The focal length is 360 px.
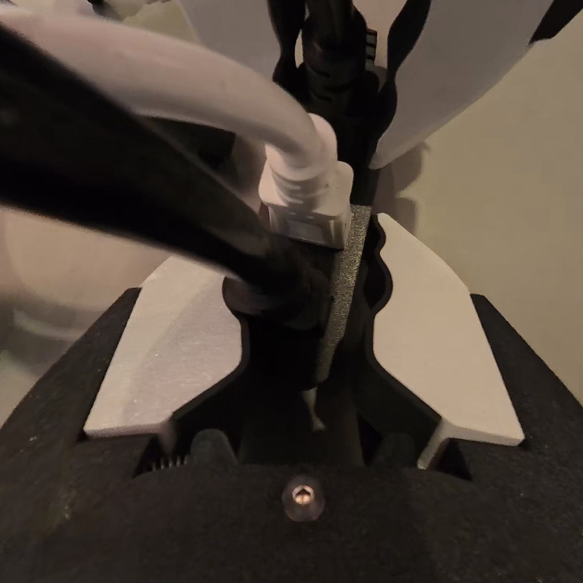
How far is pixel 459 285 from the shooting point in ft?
0.305

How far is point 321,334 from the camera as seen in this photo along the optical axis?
0.100m

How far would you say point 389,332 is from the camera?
8.1 centimetres

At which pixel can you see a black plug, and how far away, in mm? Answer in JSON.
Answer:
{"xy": [297, 291], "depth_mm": 77}

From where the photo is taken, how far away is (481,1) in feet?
0.185

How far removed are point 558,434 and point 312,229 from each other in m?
0.064

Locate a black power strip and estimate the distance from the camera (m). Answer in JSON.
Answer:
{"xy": [344, 281], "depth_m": 0.115}

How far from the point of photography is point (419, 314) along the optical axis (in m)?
0.086

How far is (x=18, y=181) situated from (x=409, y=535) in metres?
0.059

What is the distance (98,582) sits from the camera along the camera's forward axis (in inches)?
1.88

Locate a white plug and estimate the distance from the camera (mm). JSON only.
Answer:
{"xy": [306, 202], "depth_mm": 79}

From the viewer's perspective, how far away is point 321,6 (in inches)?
2.33

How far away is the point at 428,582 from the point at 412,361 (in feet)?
0.118

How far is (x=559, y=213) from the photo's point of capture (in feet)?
0.466

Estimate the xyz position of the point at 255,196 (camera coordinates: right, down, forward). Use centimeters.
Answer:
(-1.4, -4.1, 14.7)

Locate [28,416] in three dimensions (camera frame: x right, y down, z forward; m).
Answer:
(-0.045, 0.021, 0.068)
